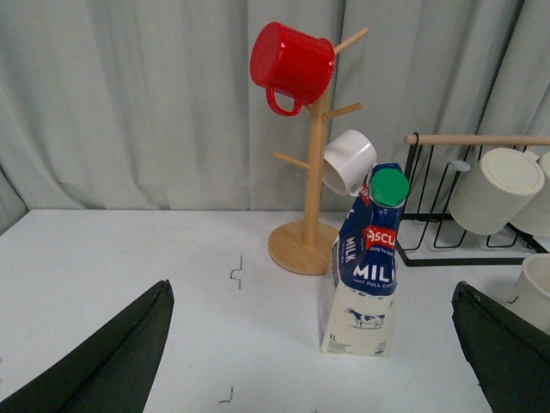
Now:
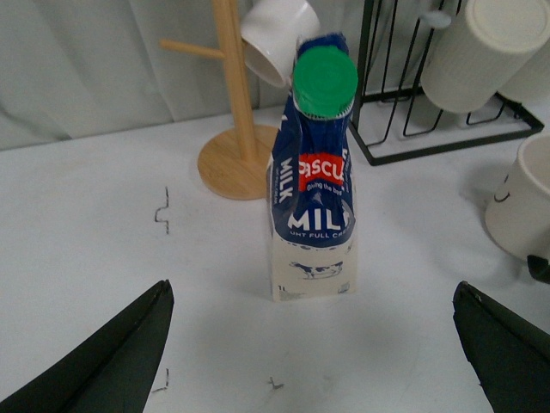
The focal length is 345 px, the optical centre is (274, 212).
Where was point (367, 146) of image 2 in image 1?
[403, 250]
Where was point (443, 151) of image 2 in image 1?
[466, 264]
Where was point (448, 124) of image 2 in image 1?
[471, 244]
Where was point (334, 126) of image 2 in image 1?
[392, 212]
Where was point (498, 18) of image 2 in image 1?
[503, 171]
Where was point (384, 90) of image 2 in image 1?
[419, 212]
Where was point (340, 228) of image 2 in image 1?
[389, 281]
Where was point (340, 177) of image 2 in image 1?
[393, 244]
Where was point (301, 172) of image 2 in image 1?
[369, 237]
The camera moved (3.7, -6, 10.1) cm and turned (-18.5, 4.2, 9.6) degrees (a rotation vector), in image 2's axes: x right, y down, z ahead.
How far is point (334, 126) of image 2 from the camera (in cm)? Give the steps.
Same point in image 1: (392, 212)
Lens distortion: small
Corrected for the turn = (392, 212) rotated by (18.5, -4.2, -9.6) degrees = (359, 79)
Shift in y = 79 - 126 = -47 px
Pixels from centre = 79 - 212 = -133 px
Depth = (focal length * move down - pixels from centre * move ahead) / shift = (345 * (-6) - (-133) * 10.1) / (-47) = (-2070 - (-1343.3)) / (-47) = -726.7 / (-47) = 15.5 cm
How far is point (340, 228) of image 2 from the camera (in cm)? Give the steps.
Same point in image 1: (389, 281)
Lens distortion: small
Corrected for the turn = (389, 281) rotated by (18.5, -4.2, -9.6) degrees = (361, 151)
Shift in y = 151 - 228 = -77 px
Pixels from centre = 151 - 212 = -61 px
Depth = (focal length * move down - pixels from centre * move ahead) / shift = (345 * (-6) - (-61) * 10.1) / (-77) = (-2070 - (-616.1)) / (-77) = -1453.9 / (-77) = 18.9 cm
